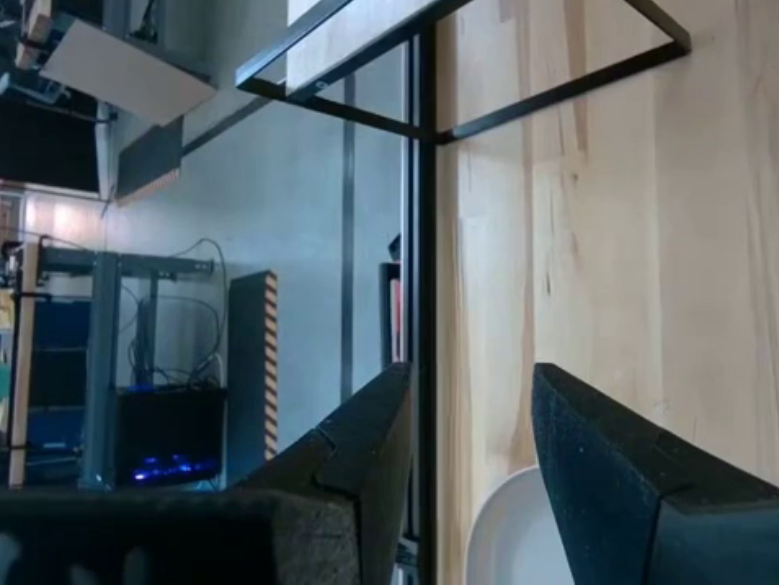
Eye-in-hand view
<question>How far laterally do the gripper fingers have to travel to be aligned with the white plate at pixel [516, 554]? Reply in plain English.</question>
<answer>Best guess: 4.9 centimeters right.</answer>
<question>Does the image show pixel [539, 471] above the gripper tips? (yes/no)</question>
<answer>No.</answer>
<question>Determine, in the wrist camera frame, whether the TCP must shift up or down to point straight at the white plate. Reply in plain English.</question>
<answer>Down.</answer>
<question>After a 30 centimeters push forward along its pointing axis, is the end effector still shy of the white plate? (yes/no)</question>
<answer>No.</answer>
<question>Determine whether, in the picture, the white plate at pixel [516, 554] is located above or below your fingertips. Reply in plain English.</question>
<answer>The white plate at pixel [516, 554] appears below the fingertips in the picture.</answer>
